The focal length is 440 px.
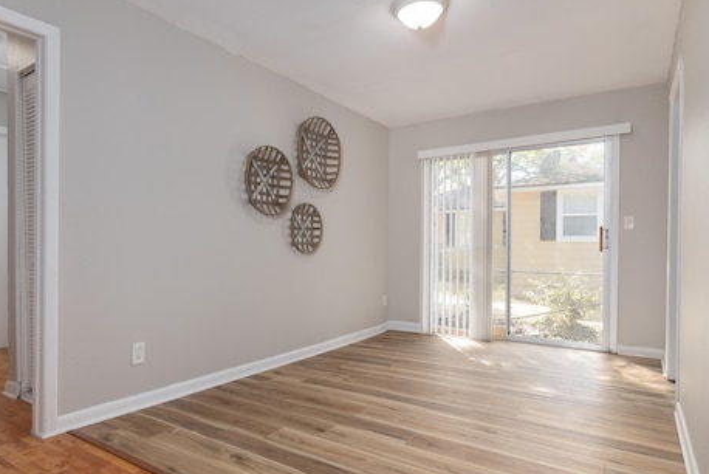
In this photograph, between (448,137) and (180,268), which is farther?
(448,137)

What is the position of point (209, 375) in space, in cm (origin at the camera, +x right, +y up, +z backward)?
(-102, -97, -296)

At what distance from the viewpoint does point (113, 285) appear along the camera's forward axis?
2.40 meters

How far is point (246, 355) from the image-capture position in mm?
3286

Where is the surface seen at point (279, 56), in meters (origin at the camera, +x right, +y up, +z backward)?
(-0.59, 1.38, -3.37)

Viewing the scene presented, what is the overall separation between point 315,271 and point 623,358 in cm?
280

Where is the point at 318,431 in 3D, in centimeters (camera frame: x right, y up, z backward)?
(-20, -104, -229)

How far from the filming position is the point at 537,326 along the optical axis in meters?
5.22

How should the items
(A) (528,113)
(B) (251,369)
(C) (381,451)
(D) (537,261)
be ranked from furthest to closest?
1. (D) (537,261)
2. (A) (528,113)
3. (B) (251,369)
4. (C) (381,451)

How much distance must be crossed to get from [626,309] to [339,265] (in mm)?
2622

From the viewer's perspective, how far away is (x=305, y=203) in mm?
3889

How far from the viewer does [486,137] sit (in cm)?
482

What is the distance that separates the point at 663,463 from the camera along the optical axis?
2.06 meters

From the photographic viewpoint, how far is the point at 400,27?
2969 millimetres

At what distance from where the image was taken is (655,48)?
11.2 ft

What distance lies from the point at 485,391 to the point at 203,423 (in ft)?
6.09

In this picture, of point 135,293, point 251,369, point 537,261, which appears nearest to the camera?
point 135,293

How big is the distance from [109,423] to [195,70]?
2276mm

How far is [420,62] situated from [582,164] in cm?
272

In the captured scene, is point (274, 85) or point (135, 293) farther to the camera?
point (274, 85)

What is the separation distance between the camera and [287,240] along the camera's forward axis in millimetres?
3702

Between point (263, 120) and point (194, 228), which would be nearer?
point (194, 228)

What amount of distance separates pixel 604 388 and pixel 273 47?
3.36m
